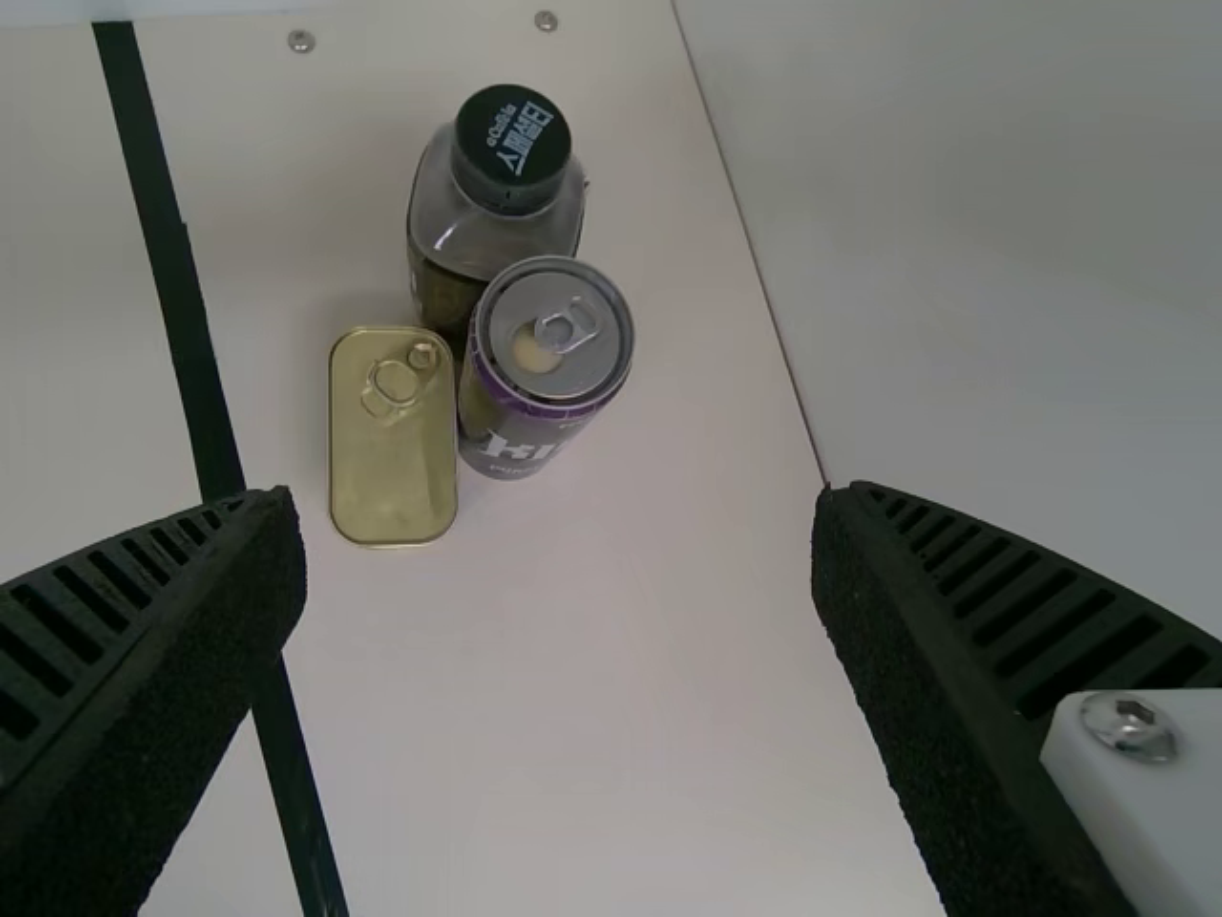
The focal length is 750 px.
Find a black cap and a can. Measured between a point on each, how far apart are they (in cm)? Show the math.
Black cap: at (510, 134), depth ≈ 24.7 cm
Can: at (548, 335), depth ≈ 25.5 cm
Gap in the image plane ≈ 6.7 cm
Depth gap = 25.5 - 24.7 = 0.8 cm
Total distance = √(gap in the image plane² + depth gap²) = √(6.7² + 0.8²) = 6.7 cm
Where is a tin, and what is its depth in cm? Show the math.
Position in the image: (392, 463)
Opposite edges: (392, 327), (392, 545)
Size in the image = 545 - 327 = 218 px
Actual size ≈ 10.0 cm
Depth = focal length · actual size / size in the image = 750 · 10.0 / 218 = 34.4 cm
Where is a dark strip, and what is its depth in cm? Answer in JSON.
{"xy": [214, 447], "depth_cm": 36.0}
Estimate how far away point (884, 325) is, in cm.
36.6
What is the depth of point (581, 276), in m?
0.260
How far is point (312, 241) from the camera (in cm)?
38.9
